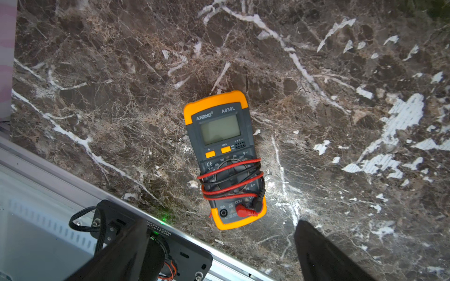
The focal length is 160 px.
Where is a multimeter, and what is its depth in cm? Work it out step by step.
Location: (218, 121)
Edge pixels: (212, 96), (241, 226)
Apparent span = sqrt((241 - 212)**2 + (226 - 96)**2) = 133 px
Actual span ~ 14.1 cm
Depth = focal length * actual span / apparent span = 160 * 14.1 / 133 = 17.0 cm
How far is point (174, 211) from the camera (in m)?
0.241
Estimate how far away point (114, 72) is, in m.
0.202
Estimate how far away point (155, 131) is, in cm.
21.4
